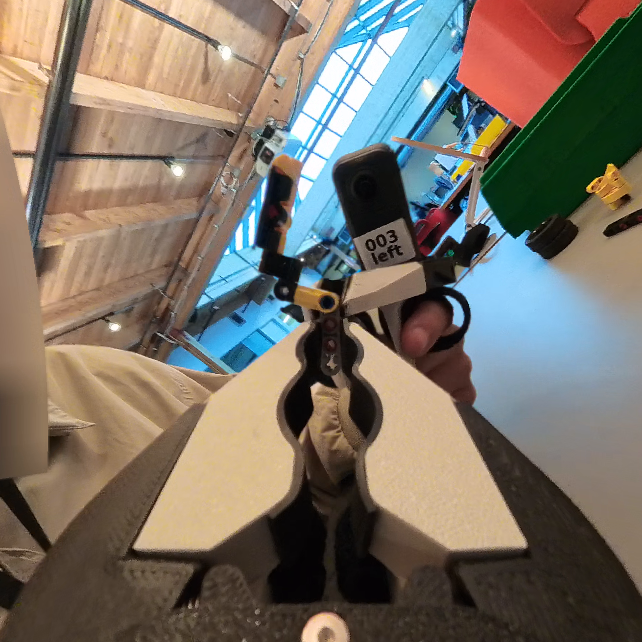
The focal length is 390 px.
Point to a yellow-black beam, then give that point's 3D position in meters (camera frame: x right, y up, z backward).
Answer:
[278, 208], at (-0.012, 0.033, -0.129)

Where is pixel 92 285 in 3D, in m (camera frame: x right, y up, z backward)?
(-2.656, 0.352, -4.819)

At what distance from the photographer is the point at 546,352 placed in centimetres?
29.1

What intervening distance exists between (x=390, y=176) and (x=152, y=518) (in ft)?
0.846

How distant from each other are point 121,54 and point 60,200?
132.5 centimetres

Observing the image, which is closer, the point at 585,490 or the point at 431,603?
the point at 431,603

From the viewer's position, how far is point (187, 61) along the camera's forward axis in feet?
13.449

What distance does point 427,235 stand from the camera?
10.577ft

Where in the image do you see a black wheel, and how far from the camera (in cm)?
[550, 236], 41.8 cm

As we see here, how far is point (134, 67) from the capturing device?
3.656 meters

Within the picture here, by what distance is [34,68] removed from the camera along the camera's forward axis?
2.833 meters

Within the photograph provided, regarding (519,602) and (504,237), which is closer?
(519,602)

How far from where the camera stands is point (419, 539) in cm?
6.1

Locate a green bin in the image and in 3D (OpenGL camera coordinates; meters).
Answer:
(626, 76), at (0.312, 0.242, -0.422)

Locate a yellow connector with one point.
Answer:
[316,300]

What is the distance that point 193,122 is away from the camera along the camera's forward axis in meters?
4.257

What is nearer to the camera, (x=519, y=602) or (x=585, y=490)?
(x=519, y=602)

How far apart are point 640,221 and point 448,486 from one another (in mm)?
351

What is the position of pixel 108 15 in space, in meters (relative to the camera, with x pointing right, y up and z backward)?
(-1.500, 2.137, -3.192)

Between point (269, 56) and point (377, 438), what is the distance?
231.69 inches

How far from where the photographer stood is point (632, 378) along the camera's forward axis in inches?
7.73
